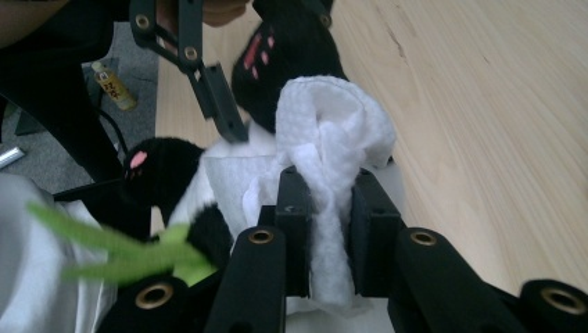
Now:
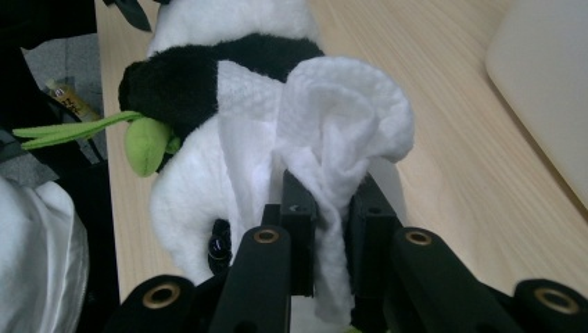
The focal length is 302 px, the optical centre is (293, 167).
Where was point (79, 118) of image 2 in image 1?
[117, 104]
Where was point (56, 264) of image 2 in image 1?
[84, 310]
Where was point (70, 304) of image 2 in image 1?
out of view
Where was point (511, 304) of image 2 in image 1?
on the gripper
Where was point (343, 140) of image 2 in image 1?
moved
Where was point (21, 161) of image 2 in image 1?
hidden
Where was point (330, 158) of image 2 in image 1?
moved
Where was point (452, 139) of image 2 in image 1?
hidden
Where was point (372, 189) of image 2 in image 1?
on the gripper
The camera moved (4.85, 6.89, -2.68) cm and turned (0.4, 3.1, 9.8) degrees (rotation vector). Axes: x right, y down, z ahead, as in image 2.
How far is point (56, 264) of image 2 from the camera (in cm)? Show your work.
In image 1: (84, 310)
Lens distortion: small
Without the rotation = (84, 310) rotated by (-0.4, -3.1, -9.8) degrees = (87, 354)
Disparity in y = 354 - 264 = 90 px
Pixels from centre = 354 - 167 = 187 px
Depth = (focal length * move down - pixels from centre * move ahead) / disparity = (302 * 6.89 - 187 * (-2.68)) / 90 = (2080.78 - (-501.16)) / 90 = 2581.94 / 90 = 28.7 cm
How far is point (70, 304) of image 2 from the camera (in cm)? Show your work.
In image 1: out of view, so can't triangulate
Depth by eye ≈ 27.6 cm
